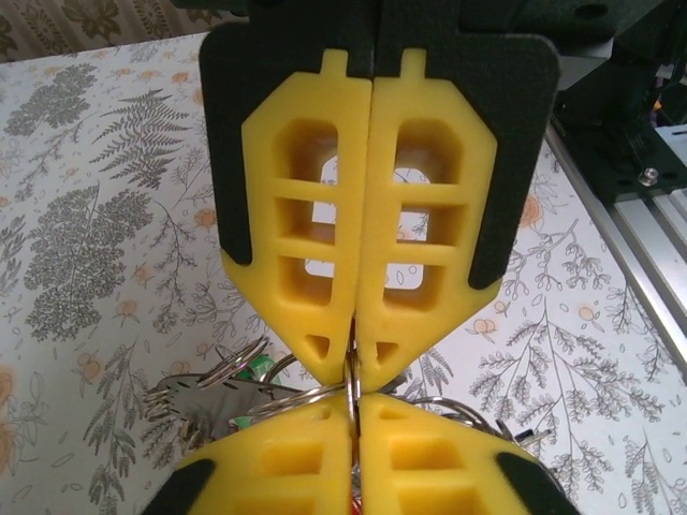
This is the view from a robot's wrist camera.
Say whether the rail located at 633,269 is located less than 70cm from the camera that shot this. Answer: Yes
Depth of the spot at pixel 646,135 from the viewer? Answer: ~34.4cm
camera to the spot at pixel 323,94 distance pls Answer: ~6.4cm
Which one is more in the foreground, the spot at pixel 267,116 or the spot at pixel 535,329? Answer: The spot at pixel 267,116
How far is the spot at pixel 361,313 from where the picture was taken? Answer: ~8.0cm
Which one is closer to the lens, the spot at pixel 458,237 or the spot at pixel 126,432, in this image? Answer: The spot at pixel 458,237
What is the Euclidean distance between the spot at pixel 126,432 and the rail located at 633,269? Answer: ~35.1cm
